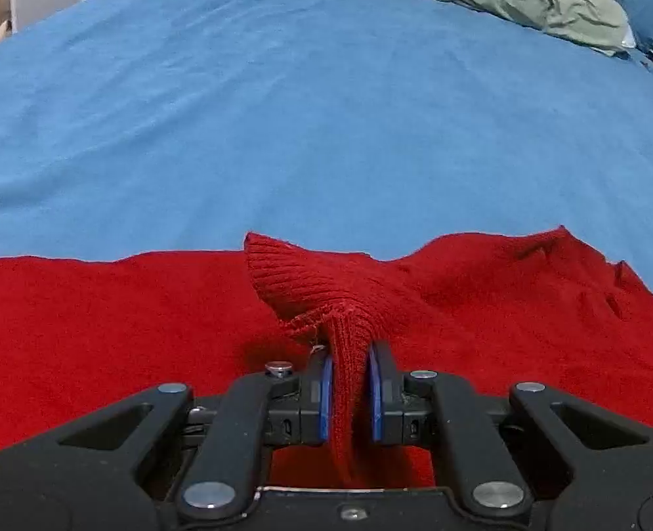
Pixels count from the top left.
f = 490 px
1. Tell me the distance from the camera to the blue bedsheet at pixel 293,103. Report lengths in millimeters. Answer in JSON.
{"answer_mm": 412}
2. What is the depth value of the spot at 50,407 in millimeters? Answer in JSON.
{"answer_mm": 185}
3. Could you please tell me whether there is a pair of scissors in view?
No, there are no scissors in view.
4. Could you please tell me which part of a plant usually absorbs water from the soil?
The roots usually absorb water from the soil.
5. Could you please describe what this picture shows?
A black two-fingered gripper is pinching a ribbed part of a red knitted fabric item that lies on a blue cloth surface, with some greenish-grey fabric in the far corner.
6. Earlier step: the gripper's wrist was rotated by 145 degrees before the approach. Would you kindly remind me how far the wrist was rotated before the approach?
The wrist was rotated by 145 degrees.
